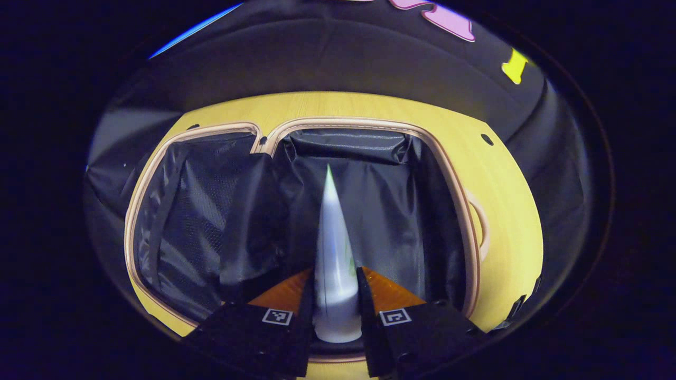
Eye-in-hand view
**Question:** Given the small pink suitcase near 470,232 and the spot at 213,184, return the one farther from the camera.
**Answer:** The spot at 213,184.

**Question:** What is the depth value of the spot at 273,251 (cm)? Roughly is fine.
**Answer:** About 16 cm.

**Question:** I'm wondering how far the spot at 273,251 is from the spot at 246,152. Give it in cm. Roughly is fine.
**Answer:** About 15 cm.

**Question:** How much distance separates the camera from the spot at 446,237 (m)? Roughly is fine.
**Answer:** About 0.16 m.

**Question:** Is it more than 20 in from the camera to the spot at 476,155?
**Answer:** No.

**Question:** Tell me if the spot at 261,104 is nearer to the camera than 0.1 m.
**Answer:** No.

